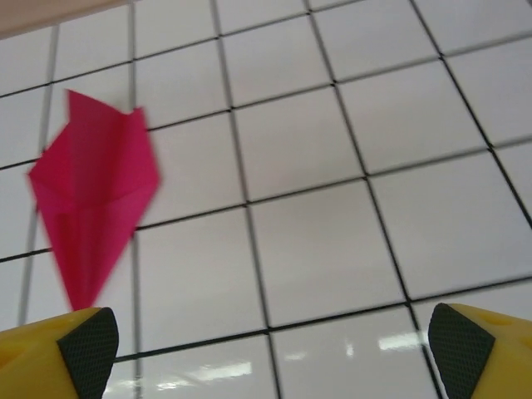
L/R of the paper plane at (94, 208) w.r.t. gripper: left
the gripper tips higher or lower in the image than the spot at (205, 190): lower
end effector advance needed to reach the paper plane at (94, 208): 18.1 cm
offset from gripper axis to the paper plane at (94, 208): left 15.0 cm; down 5.7 cm
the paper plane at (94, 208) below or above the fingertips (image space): above
